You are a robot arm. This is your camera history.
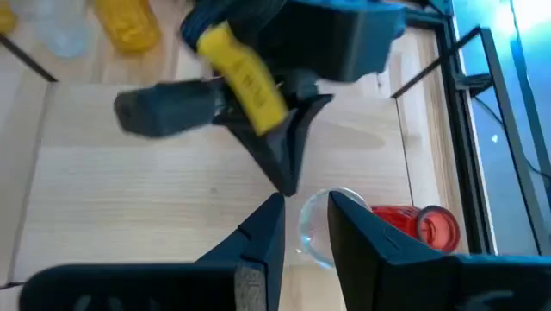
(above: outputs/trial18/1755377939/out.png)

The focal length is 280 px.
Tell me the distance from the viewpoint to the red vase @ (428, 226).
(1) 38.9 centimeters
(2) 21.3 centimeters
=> 2
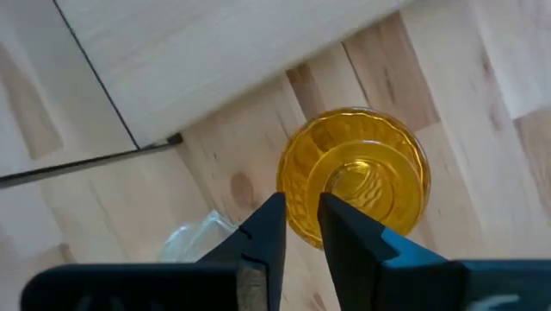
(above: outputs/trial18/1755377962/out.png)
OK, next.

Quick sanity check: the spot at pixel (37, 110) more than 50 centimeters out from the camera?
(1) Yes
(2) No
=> 2
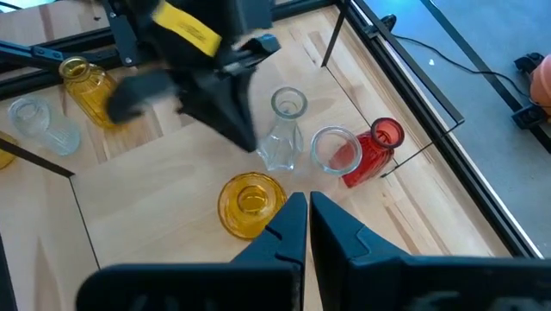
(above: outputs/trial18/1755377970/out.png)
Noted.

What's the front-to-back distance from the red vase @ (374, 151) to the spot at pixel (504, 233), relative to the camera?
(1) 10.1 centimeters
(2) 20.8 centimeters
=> 1
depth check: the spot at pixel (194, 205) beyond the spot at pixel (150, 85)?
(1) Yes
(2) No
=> 1
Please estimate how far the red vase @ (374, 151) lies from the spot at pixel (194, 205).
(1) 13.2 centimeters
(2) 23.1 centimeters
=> 2
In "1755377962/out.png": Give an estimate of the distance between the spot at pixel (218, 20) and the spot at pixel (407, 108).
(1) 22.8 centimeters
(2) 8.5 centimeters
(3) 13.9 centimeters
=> 3
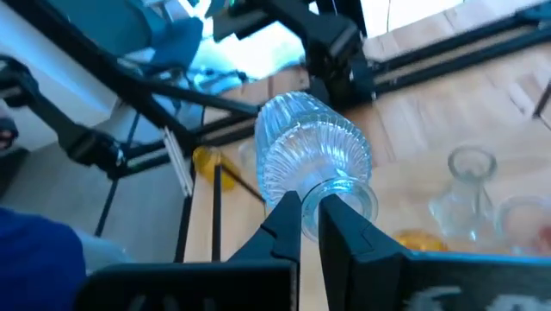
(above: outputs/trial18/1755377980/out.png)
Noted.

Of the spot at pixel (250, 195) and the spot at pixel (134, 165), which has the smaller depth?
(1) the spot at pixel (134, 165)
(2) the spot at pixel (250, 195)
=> 2
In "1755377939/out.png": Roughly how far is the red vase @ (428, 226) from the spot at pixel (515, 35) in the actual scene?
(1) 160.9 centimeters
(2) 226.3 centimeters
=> 2
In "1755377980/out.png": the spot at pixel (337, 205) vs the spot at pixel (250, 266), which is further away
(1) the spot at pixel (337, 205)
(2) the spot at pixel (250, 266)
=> 1
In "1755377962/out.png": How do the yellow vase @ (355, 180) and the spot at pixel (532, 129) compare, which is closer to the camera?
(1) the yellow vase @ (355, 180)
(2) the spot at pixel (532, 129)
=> 1
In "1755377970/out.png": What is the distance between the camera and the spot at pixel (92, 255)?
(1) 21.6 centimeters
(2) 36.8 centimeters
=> 2
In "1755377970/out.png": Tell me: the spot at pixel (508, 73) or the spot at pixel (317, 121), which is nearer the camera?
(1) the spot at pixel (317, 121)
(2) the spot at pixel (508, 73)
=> 1
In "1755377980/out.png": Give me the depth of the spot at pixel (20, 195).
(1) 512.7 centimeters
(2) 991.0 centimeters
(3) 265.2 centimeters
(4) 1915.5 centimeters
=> 3
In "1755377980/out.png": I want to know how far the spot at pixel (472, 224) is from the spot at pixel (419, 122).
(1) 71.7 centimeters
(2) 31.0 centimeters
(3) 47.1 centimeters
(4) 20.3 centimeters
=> 4
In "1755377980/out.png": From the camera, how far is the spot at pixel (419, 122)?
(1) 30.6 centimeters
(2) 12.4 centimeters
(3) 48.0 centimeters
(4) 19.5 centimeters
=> 3
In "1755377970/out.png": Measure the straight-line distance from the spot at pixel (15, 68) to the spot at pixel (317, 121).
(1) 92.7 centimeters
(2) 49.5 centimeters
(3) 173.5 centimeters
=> 2
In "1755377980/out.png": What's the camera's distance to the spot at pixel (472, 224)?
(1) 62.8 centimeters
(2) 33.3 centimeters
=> 2
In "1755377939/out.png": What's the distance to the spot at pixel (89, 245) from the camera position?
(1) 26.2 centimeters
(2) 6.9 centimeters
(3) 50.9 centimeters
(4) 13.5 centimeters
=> 1
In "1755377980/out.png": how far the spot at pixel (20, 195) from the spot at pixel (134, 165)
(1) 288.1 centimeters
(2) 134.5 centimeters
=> 1
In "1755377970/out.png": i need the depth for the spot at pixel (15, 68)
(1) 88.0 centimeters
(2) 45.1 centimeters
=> 2
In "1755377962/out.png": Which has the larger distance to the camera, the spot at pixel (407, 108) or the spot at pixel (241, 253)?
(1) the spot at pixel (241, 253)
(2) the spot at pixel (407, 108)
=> 2
